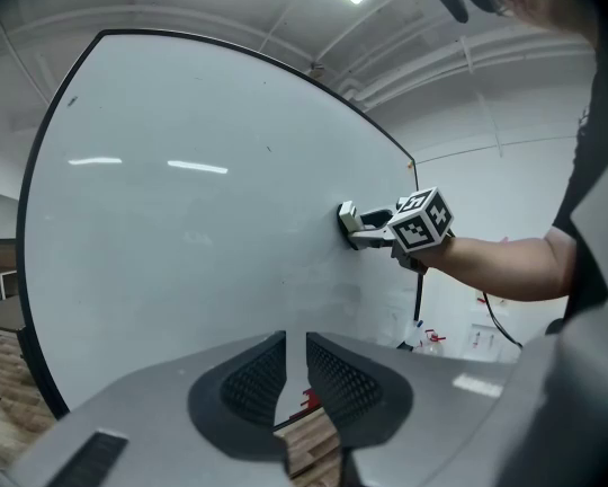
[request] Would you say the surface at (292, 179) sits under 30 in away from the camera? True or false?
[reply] True
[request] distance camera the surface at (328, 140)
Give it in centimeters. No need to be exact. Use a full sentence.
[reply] The estimated depth of the surface at (328, 140) from the camera is 39 cm.
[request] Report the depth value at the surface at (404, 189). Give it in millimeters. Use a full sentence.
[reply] The surface at (404, 189) lies at roughly 660 mm from the camera.
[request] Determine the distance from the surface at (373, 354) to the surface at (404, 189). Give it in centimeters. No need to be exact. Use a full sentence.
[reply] The surface at (373, 354) and the surface at (404, 189) sit about 76 cm from each other.
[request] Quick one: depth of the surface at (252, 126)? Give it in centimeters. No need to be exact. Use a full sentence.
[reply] The camera sees the surface at (252, 126) at a depth of 28 cm.
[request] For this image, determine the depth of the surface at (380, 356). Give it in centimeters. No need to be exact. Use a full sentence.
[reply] Along the camera's viewing axis, the surface at (380, 356) is 7 cm out.
